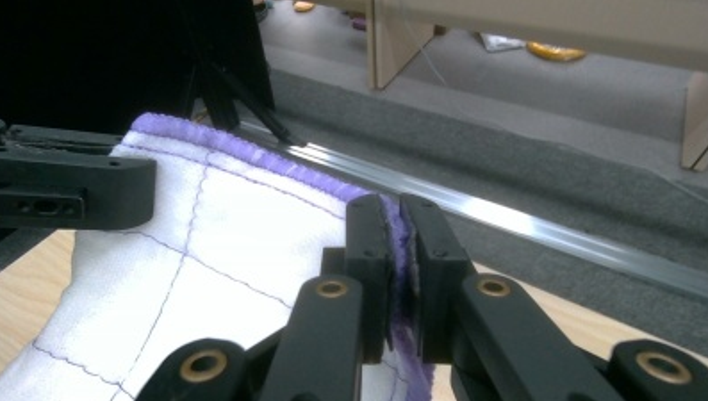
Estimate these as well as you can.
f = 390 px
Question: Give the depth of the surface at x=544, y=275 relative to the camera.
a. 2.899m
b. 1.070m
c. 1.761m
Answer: b. 1.070m

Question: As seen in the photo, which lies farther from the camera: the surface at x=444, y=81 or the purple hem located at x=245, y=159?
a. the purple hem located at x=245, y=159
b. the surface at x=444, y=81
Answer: b. the surface at x=444, y=81

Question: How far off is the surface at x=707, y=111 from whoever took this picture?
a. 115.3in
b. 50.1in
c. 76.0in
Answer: b. 50.1in

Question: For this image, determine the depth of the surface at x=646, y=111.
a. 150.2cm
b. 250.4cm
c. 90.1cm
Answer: a. 150.2cm

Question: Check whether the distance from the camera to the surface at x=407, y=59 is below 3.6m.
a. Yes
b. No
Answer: a. Yes

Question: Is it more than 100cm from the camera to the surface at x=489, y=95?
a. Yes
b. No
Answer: a. Yes

